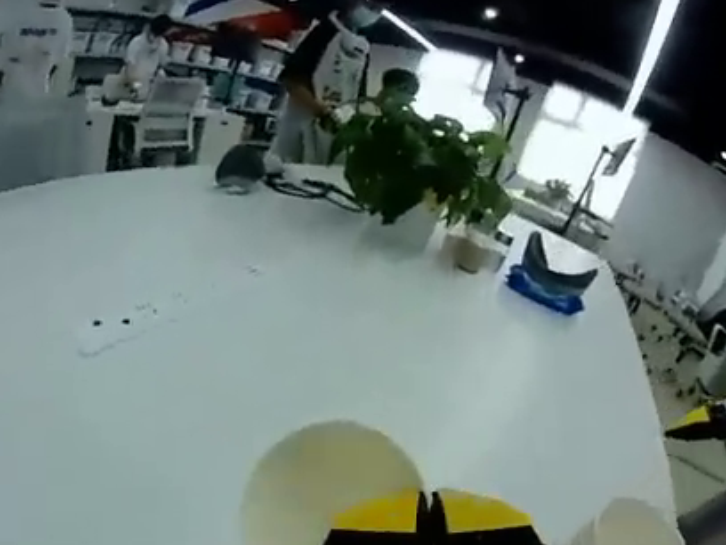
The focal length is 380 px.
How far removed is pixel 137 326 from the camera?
0.334 metres

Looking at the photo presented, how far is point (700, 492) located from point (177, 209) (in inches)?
105.32

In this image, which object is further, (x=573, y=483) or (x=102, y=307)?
(x=102, y=307)

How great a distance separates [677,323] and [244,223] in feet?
10.974

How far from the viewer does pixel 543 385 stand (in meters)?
0.428

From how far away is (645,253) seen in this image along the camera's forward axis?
13.448 feet

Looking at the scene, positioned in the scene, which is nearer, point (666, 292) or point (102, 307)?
point (102, 307)

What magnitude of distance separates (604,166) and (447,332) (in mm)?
2974

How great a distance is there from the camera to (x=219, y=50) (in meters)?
3.273

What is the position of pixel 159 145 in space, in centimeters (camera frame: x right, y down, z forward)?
(-154.0, -96.4, 240.4)

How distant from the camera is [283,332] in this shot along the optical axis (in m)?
0.398

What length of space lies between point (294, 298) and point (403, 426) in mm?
222

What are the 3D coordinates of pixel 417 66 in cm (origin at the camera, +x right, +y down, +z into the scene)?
(74.8, -337.9, 547.3)

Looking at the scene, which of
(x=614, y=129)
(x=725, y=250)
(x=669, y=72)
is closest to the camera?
(x=669, y=72)

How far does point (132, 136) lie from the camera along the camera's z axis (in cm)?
227.1

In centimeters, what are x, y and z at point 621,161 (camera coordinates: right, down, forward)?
(194.4, -93.3, 232.7)

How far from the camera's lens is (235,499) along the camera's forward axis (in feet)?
0.681

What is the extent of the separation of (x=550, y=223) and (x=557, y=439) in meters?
3.260

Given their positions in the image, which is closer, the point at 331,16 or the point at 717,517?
the point at 717,517

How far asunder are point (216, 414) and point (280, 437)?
0.056m

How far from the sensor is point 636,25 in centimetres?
247.5

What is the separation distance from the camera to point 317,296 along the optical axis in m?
0.488

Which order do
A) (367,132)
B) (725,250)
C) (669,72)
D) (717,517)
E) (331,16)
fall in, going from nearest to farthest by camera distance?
(717,517) < (367,132) < (331,16) < (669,72) < (725,250)
